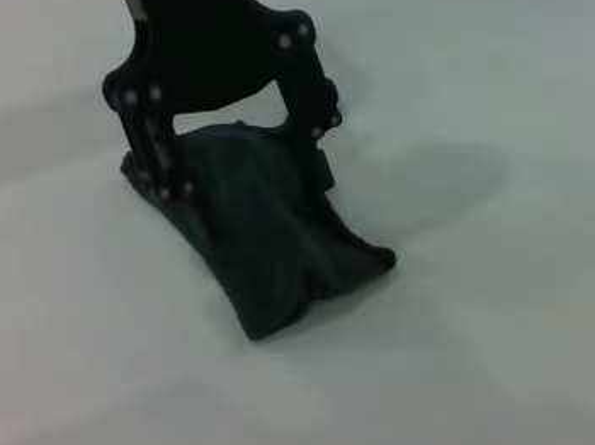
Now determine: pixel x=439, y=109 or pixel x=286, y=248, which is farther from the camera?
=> pixel x=439, y=109
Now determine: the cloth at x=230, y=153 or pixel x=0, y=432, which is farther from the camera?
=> the cloth at x=230, y=153
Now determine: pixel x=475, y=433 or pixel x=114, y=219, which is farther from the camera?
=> pixel x=114, y=219
